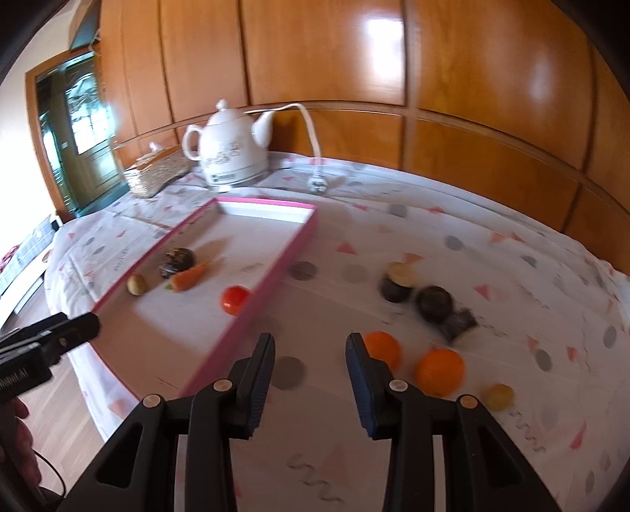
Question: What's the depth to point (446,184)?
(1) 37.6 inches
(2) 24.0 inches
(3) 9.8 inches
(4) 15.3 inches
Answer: 4

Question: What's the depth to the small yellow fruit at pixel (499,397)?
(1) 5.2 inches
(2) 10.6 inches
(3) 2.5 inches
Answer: 1

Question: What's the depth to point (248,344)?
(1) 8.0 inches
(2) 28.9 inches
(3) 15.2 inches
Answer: 1

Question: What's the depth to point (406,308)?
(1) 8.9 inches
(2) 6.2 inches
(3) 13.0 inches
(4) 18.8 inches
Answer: 1

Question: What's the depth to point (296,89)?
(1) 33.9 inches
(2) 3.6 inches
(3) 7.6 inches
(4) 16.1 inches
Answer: 4

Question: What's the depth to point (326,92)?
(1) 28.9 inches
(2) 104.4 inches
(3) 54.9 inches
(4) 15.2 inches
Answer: 4

